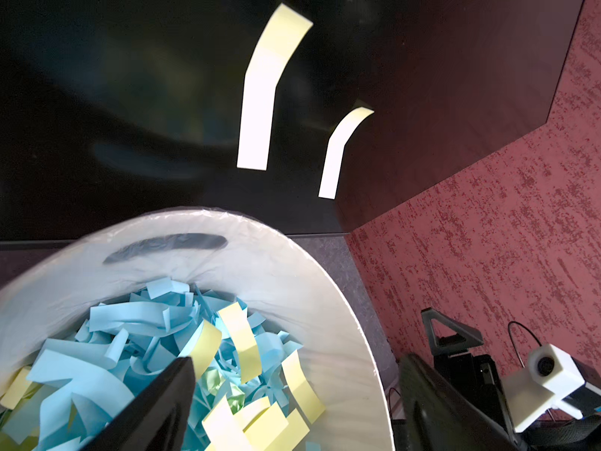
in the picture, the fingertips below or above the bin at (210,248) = below
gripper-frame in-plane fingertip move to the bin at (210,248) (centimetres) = 7.5 left; 2.9 down
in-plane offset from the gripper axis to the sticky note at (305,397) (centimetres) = 0.8 right; 17.2 down
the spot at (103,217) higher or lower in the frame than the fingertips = higher
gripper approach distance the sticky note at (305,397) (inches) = 3.6
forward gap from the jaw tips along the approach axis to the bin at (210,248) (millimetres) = 125
